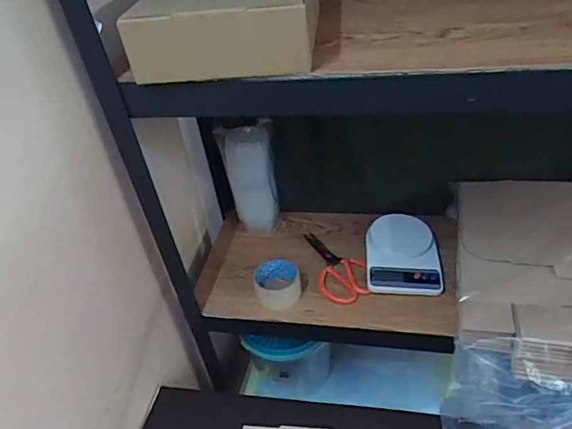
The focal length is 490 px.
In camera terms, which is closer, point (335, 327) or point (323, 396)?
point (335, 327)

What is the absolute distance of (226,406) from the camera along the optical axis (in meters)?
0.794

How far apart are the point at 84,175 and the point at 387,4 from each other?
480 millimetres

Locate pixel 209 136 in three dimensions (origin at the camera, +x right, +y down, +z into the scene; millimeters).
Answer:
(-145, -148, 921)

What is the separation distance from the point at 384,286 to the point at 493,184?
0.274 meters

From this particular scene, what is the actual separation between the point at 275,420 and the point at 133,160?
0.461 metres

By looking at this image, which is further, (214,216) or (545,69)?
(214,216)

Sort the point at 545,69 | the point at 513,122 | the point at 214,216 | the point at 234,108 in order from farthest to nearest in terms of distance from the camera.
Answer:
the point at 214,216, the point at 234,108, the point at 513,122, the point at 545,69

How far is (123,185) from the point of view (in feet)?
2.341

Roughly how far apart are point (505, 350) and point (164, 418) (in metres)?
0.513

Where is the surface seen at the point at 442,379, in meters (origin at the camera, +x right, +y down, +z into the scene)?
(0.347, 0.367, 1.084)

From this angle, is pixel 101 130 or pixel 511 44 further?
pixel 101 130

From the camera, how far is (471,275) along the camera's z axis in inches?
29.59

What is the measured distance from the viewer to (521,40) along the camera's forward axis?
1.762ft

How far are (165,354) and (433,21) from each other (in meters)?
0.680

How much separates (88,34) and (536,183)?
0.750 metres

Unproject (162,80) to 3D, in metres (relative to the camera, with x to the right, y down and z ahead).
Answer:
(-0.148, -0.160, 0.580)

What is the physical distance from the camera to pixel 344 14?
0.674 m

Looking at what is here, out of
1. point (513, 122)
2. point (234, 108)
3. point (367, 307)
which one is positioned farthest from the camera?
point (367, 307)

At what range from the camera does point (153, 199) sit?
727 millimetres

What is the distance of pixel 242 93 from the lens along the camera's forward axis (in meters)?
0.565

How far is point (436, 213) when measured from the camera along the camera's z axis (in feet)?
3.291

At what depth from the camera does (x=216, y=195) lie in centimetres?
105.4
